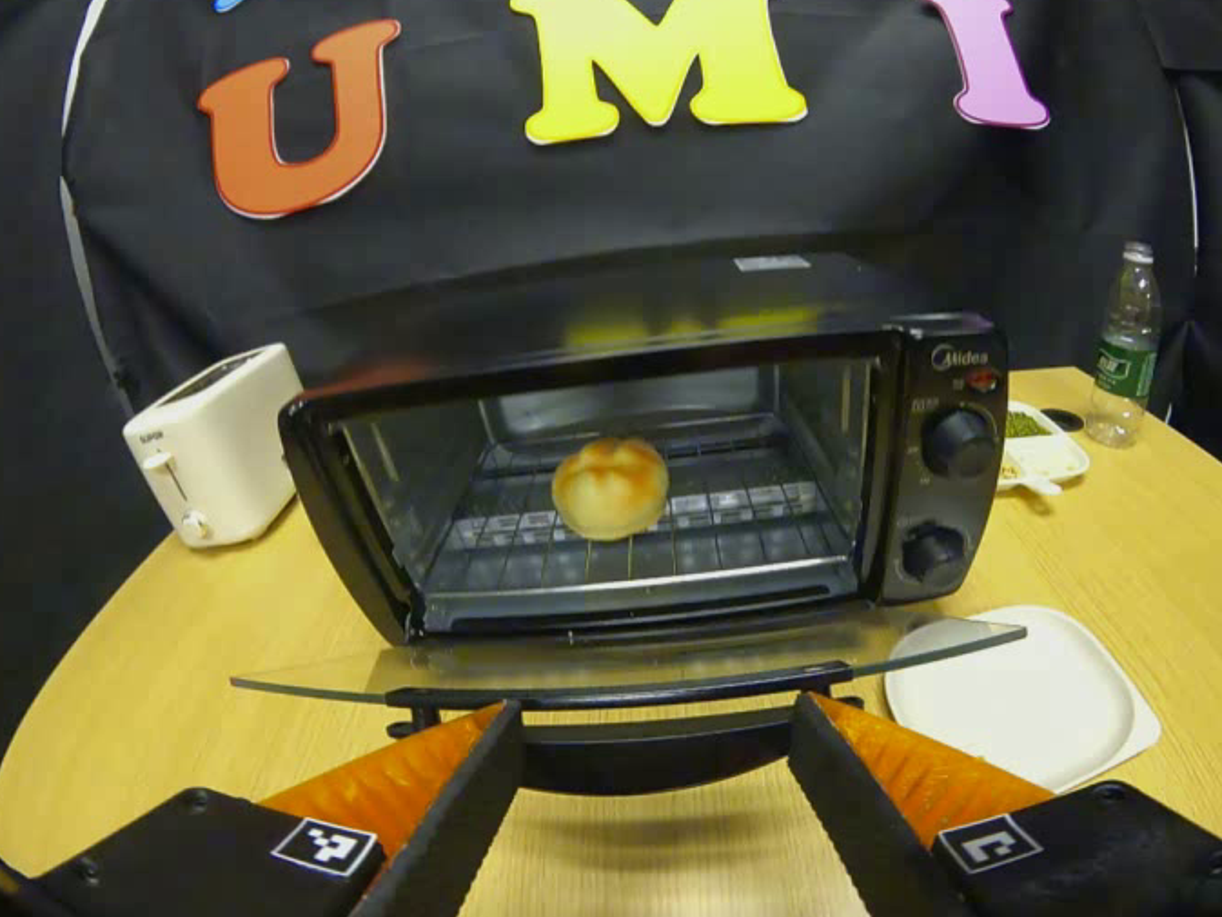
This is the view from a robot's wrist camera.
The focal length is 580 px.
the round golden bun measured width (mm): 65
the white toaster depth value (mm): 387
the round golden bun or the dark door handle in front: dark door handle
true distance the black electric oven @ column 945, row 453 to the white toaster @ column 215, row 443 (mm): 527
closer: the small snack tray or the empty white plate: empty white plate
